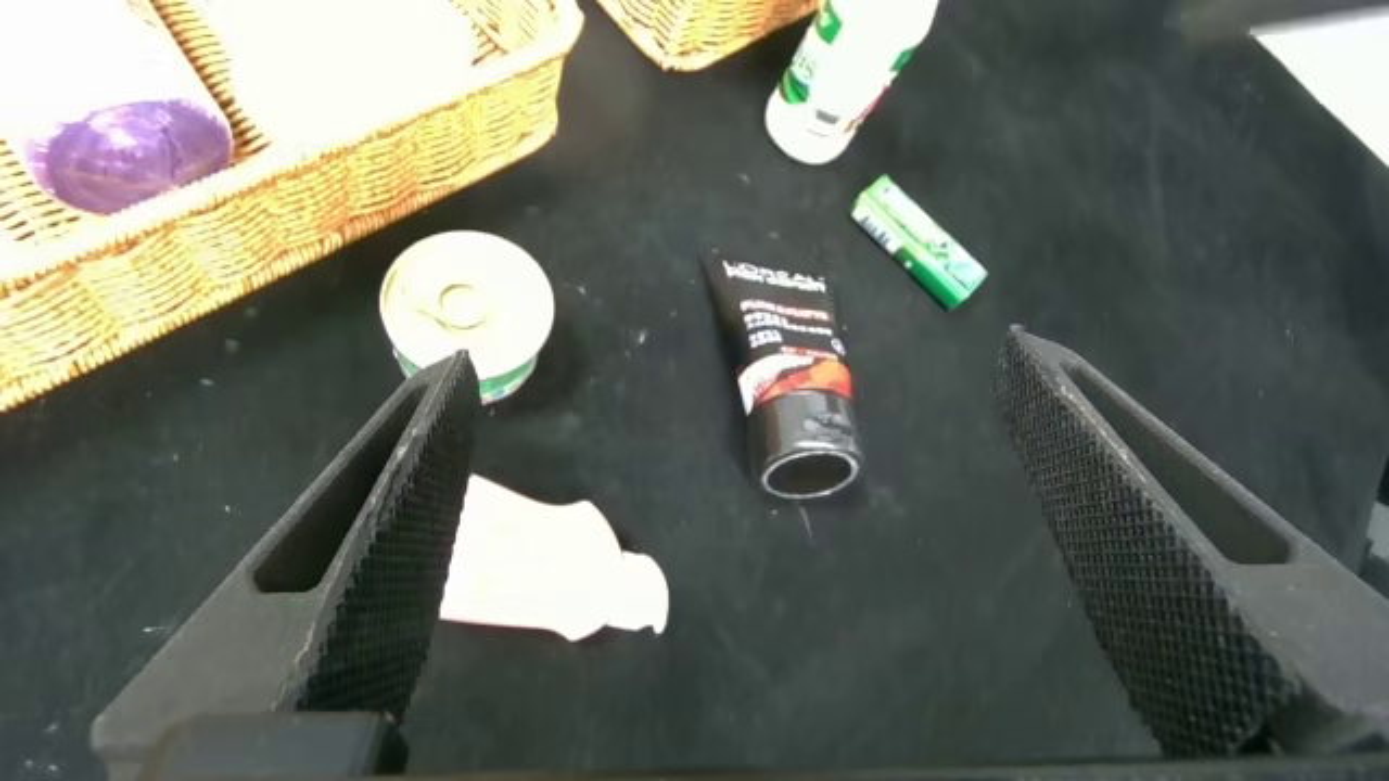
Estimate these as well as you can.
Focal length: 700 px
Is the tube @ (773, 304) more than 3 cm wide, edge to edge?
yep

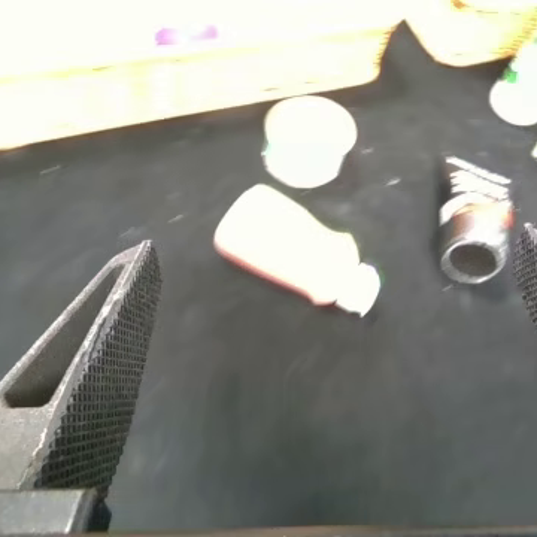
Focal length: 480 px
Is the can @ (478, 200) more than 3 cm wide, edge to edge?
yep

